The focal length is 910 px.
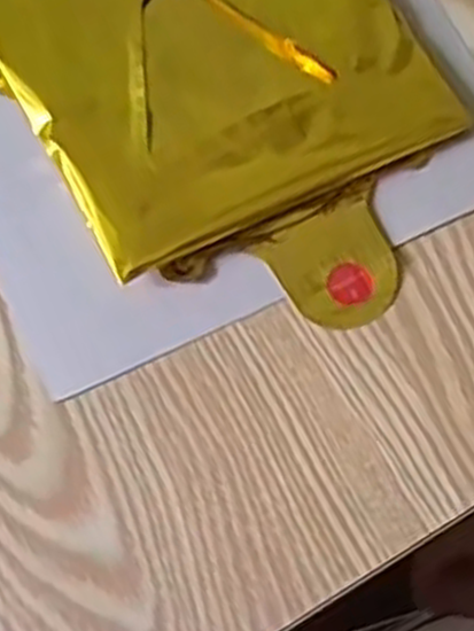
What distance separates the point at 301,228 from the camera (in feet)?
1.08

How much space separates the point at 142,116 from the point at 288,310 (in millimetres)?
87

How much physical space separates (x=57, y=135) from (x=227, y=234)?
0.07 metres

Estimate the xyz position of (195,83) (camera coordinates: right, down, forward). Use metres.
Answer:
(-0.014, -0.081, 0.343)

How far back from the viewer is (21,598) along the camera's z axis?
28.6cm

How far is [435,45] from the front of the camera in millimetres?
354

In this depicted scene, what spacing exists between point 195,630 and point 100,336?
0.346ft

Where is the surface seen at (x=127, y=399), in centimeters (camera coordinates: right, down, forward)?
(-3.6, 2.9, 31.0)

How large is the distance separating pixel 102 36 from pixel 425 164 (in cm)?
12.7

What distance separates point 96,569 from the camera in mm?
287

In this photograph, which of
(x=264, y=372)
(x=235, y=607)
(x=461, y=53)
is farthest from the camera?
(x=461, y=53)

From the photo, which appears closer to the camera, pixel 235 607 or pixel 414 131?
pixel 235 607

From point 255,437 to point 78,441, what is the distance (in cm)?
5.9

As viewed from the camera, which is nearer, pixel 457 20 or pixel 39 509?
pixel 39 509

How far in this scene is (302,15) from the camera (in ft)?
1.18

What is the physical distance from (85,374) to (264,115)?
0.11 meters

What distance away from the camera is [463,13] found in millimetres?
362

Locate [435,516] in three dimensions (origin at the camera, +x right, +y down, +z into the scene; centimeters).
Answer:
(6.4, 6.5, 28.2)

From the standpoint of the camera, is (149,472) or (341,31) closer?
(149,472)

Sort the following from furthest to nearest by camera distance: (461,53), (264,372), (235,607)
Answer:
(461,53)
(264,372)
(235,607)

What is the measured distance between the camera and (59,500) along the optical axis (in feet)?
0.98

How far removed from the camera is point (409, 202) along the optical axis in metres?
0.33

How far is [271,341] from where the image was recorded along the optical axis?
0.31 metres
